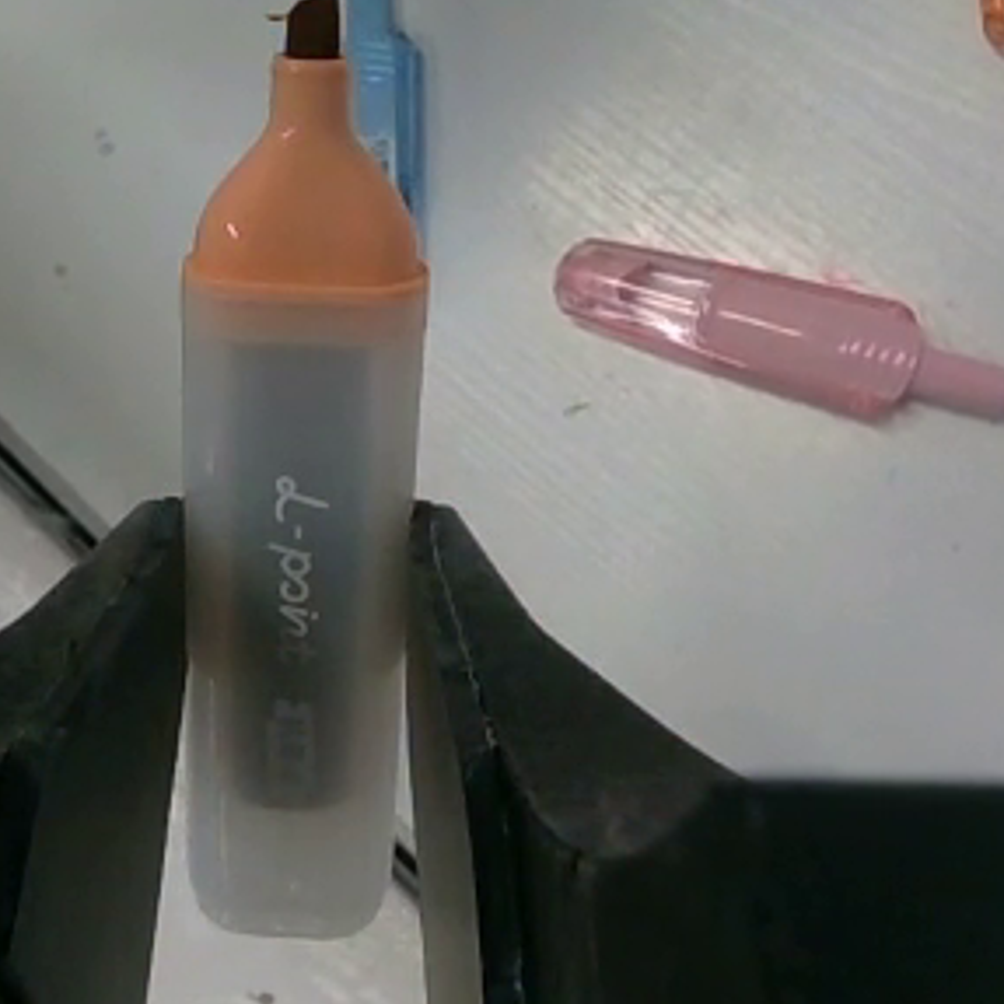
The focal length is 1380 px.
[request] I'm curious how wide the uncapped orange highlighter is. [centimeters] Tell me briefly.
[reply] Just about 2.2cm.
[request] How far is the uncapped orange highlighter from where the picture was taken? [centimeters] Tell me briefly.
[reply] Depth: 12.8cm.
